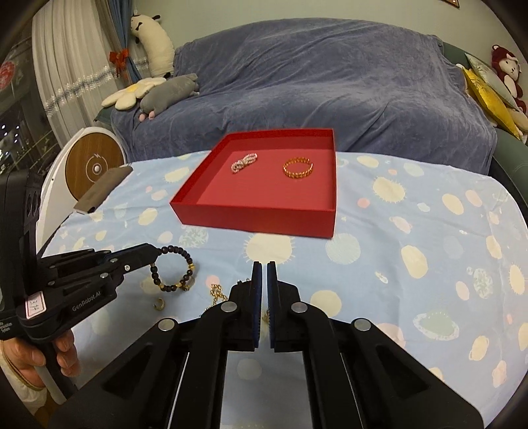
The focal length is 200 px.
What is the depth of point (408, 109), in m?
0.59
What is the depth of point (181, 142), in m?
0.95
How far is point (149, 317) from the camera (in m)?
0.20
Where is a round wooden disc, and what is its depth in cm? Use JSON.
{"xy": [96, 152], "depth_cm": 84.7}
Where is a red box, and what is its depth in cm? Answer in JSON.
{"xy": [259, 198], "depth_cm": 33.2}
